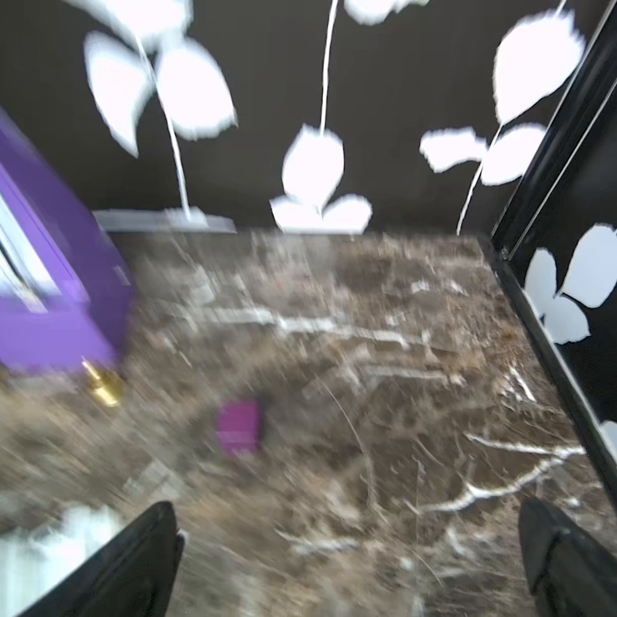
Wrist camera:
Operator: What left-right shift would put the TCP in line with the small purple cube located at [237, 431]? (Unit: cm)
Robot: 8.6 centimetres left
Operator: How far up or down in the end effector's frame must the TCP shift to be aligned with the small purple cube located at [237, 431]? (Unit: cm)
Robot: 10.3 centimetres down
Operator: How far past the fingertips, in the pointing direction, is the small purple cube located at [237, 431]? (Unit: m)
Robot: about 0.137 metres
